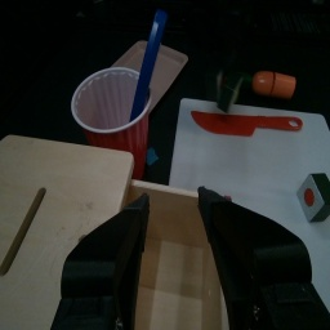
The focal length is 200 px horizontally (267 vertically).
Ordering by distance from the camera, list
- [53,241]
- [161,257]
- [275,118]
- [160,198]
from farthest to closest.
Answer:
[275,118]
[161,257]
[160,198]
[53,241]

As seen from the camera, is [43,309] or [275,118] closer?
[43,309]

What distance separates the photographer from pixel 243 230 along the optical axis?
0.084m

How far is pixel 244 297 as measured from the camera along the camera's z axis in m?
0.099

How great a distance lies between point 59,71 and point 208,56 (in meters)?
0.340

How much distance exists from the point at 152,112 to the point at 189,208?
212 millimetres

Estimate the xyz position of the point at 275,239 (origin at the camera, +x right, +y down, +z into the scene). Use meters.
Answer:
(0.042, 0.020, 0.076)

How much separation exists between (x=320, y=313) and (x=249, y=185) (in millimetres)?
237

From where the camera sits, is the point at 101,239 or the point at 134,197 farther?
the point at 134,197

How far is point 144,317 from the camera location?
0.667 ft

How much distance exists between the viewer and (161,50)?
46.8 cm

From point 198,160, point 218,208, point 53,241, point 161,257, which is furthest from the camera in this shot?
point 198,160

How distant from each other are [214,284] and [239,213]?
0.084 meters

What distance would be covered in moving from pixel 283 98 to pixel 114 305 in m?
0.407

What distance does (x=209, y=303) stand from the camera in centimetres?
17.5

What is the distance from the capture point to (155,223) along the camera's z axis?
22.0cm

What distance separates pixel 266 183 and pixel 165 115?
0.618 feet

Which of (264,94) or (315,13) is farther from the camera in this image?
(315,13)

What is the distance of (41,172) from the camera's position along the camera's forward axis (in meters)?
0.176

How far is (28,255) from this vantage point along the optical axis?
140 millimetres

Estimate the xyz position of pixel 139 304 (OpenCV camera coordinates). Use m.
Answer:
(-0.027, 0.108, 0.209)

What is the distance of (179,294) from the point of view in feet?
0.701

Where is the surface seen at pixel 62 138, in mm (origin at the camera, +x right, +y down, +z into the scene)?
(-179, -39, 343)
